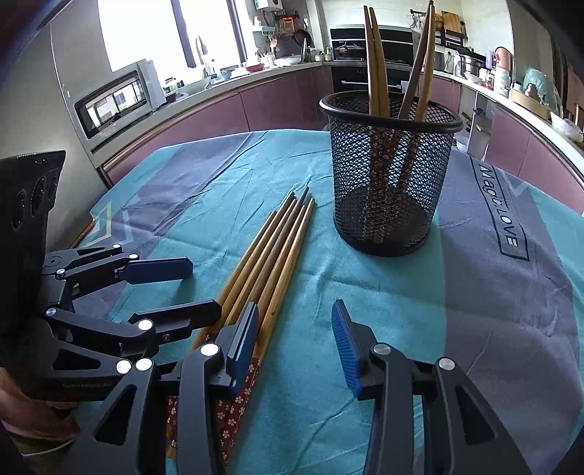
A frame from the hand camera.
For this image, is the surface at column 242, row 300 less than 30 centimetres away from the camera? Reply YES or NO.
YES

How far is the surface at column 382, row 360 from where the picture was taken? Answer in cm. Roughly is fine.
7 centimetres

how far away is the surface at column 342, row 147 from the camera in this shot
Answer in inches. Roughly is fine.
4 inches

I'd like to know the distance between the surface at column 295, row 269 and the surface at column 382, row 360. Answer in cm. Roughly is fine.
9 centimetres

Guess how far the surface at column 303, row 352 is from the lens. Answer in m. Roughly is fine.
0.11 metres

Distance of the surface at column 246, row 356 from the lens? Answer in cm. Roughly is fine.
8 centimetres

